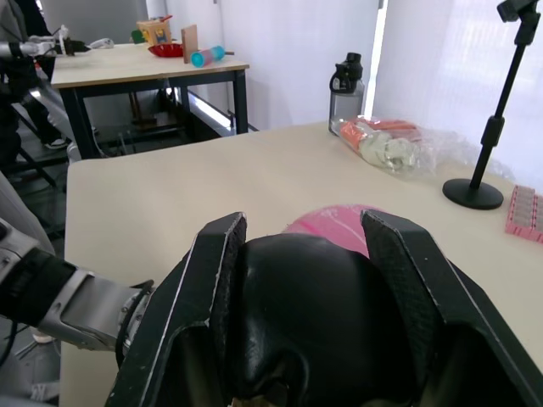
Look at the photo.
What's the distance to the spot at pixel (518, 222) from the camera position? 52.7 cm.
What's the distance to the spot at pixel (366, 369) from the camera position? 6.1 cm.
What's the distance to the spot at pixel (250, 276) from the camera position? 7.4 cm.
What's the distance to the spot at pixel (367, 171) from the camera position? 71.6 cm.
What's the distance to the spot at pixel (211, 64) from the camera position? 159.0 cm.
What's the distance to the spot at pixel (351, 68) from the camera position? 82.1 cm.
